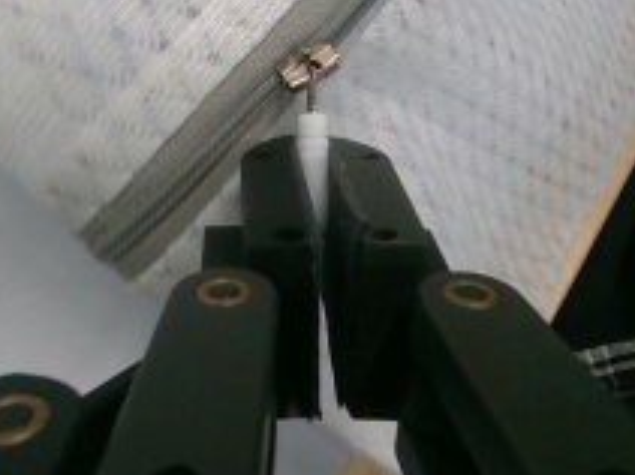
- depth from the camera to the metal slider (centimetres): 13.2
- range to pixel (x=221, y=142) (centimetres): 11.7
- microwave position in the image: Microwave not visible
